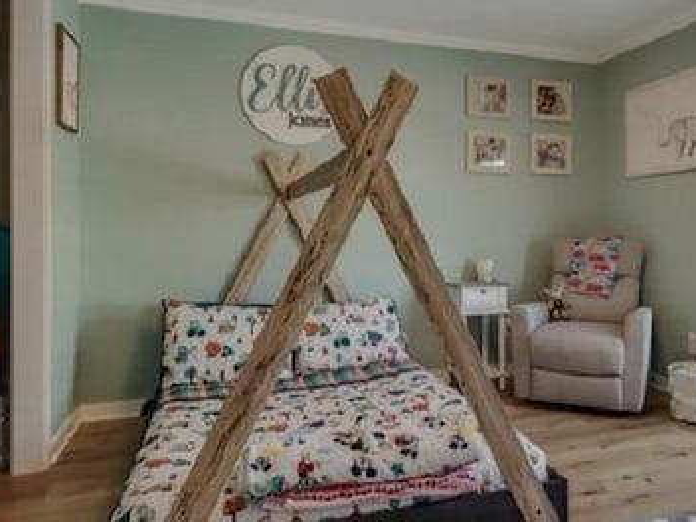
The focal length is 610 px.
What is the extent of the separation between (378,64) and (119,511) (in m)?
2.87

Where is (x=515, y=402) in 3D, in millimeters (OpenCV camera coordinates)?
(1000, 840, 3532)

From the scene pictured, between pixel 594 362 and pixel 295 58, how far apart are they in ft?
8.11

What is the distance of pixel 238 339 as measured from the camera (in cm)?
327

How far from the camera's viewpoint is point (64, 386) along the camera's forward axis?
326cm

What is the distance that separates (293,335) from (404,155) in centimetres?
239

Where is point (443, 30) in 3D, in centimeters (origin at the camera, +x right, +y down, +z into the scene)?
(61, -145, 377)

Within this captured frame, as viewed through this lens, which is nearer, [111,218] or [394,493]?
[394,493]

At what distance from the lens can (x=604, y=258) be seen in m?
3.79

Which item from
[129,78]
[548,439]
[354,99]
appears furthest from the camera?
[129,78]

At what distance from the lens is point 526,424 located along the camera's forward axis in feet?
10.3

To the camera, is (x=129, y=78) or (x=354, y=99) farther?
(x=129, y=78)

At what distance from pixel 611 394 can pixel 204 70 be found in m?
2.92

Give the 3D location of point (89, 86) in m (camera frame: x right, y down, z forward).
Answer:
(-1.34, -0.94, 3.53)

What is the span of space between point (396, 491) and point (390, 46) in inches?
112

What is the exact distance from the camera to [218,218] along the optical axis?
12.1 feet

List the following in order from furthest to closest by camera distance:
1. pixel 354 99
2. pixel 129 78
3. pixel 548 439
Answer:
pixel 129 78, pixel 548 439, pixel 354 99

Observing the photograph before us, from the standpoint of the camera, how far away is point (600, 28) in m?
3.63

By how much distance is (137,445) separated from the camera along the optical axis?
311 centimetres

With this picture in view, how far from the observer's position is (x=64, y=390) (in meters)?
3.26

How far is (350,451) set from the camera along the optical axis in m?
1.96

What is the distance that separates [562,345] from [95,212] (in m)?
2.65
